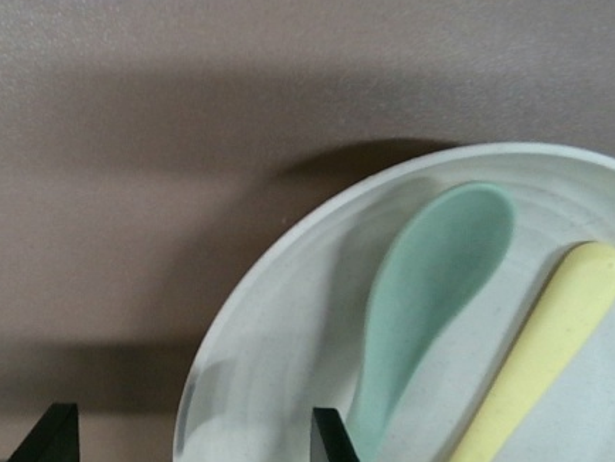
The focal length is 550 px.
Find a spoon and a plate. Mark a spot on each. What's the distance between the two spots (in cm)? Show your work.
Spoon: pixel (448, 250), depth ≈ 17.2 cm
Plate: pixel (590, 459), depth ≈ 22.0 cm
Gap in the image plane ≈ 11.5 cm
Depth gap = 22.0 - 17.2 = 4.8 cm
Distance = √(gap in the image plane² + depth gap²) = √(11.5² + 4.8²) = 12.5 cm
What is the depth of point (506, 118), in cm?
17.9
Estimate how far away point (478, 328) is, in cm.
19.8
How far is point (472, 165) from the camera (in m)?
0.171
